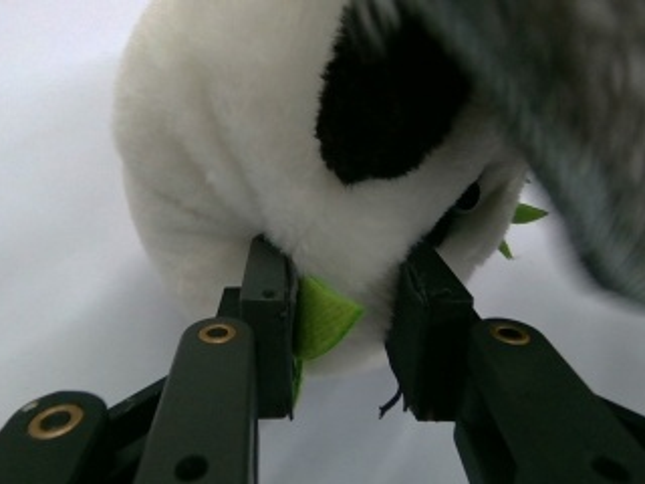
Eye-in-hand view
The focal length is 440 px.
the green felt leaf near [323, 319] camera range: 89 millimetres
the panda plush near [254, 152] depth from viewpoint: 95 millimetres
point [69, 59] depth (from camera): 229 millimetres
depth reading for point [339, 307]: 87 millimetres
